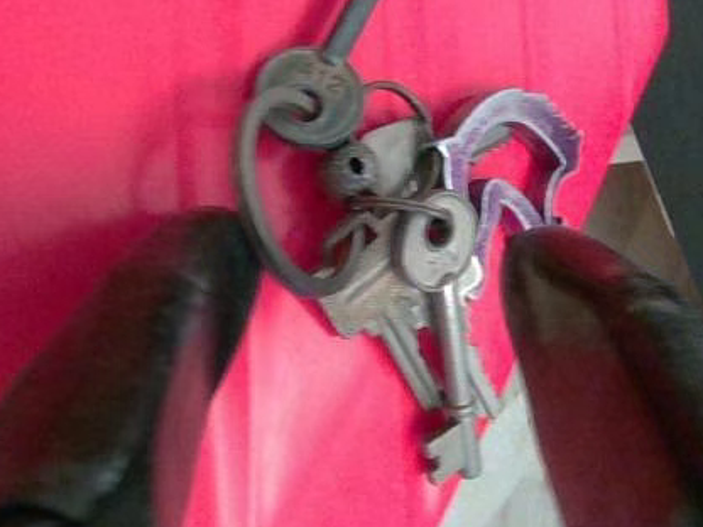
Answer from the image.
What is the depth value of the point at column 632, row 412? ~68 millimeters
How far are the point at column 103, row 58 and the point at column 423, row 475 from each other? ~105 millimeters
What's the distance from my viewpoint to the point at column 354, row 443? ~136 millimeters
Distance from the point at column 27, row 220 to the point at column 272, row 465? ~63 millimeters
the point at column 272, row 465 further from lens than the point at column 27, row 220 yes
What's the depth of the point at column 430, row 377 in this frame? ~143 millimeters
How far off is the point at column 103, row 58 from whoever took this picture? ~92 millimeters
